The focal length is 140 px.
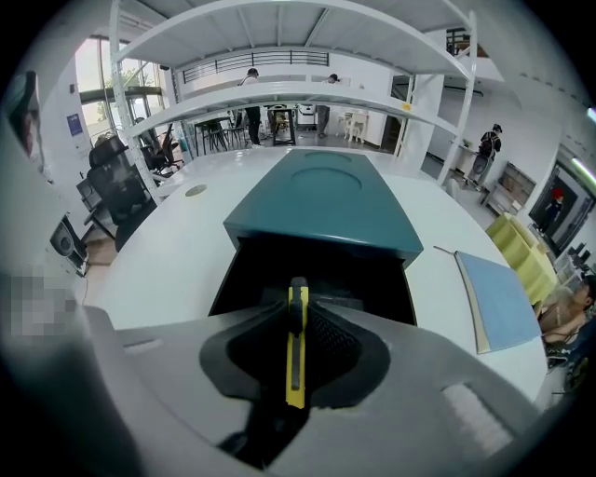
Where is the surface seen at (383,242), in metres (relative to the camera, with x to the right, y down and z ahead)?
(0.058, 0.007, 0.087)

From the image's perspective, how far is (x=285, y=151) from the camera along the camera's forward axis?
3.044ft

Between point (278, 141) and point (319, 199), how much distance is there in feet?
10.748

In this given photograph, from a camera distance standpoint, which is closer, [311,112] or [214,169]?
[214,169]

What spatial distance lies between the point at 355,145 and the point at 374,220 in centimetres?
360.2

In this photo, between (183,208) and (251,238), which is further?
(183,208)

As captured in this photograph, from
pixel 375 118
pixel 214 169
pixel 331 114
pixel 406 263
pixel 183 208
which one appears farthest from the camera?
pixel 331 114

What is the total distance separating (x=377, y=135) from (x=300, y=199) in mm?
3750

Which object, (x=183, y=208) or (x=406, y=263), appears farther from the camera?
(x=183, y=208)

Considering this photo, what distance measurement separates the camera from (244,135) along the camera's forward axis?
343.9 centimetres

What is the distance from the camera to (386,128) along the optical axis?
7.959 feet

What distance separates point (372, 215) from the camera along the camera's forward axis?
4.19 inches

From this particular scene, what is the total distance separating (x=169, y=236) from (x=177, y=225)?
0.024 m

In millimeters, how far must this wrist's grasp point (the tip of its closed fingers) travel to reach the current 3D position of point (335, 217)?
74

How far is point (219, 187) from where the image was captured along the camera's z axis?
288 millimetres

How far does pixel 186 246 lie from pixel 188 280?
0.200 ft

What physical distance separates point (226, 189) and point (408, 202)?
0.390 m

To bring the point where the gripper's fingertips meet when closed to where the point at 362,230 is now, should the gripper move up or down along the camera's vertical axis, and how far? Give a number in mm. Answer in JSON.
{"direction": "up", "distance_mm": 55}

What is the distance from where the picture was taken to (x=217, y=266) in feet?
0.500

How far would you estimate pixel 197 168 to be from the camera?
74.2 cm

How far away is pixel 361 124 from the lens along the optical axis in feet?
9.196

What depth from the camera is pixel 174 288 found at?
0.129 m

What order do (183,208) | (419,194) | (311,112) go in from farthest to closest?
(311,112) → (419,194) → (183,208)

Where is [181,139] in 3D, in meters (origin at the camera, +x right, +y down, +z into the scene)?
(-3.595, -2.881, 3.075)

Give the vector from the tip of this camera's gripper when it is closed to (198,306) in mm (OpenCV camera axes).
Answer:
(-96, 24, 12)

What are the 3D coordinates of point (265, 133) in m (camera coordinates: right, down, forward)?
(-0.919, -2.831, 3.466)

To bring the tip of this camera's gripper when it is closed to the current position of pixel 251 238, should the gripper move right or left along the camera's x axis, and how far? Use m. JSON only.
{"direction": "left", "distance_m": 0.027}
